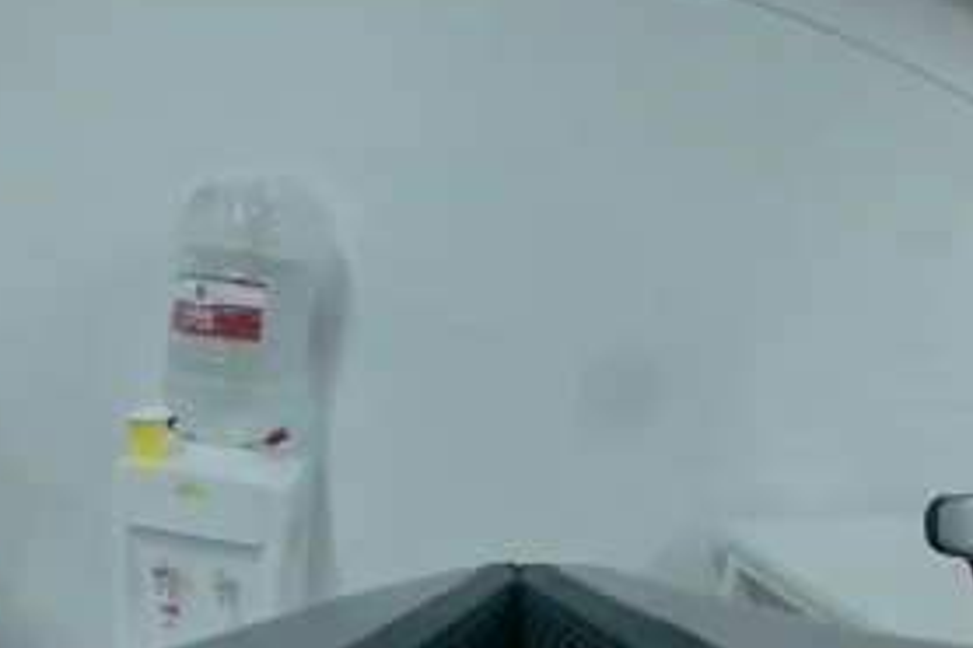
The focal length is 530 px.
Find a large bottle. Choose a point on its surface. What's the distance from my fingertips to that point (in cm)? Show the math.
Where the fingertips would meet: at (542, 555), depth ≈ 11.0 cm
Large bottle: at (260, 236), depth ≈ 84.8 cm
Ahead = object depth - fingertip depth = 84.8 - 11.0 = 73.8 cm
Right of the fingertips ≈ -42.6 cm
Down from the fingertips ≈ -18.3 cm
Total distance = sqrt(ahead^2 + right^2 + down^2) = sqrt(73.8^2 + (-42.6)^2 + (-18.3)^2) = 87.2 cm
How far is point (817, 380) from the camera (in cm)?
127.0
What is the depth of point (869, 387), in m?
1.302
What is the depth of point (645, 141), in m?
1.215
